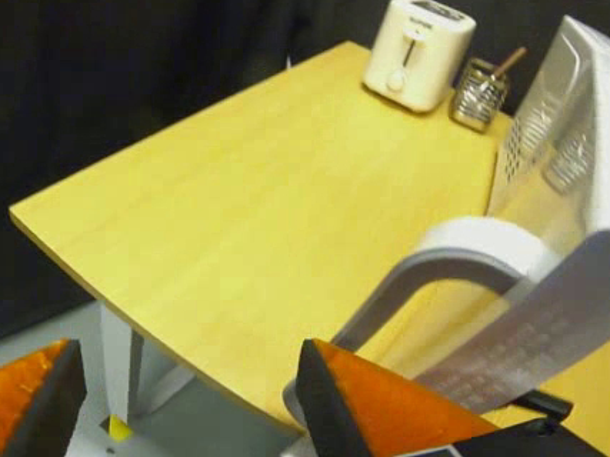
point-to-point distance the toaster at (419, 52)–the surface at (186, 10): 35.4cm
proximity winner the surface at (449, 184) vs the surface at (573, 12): the surface at (449, 184)
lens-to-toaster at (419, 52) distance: 59.2cm
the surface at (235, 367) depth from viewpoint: 28.2cm
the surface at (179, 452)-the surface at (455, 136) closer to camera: the surface at (455, 136)
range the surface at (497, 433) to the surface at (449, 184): 47.2cm
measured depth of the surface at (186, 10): 59.2cm
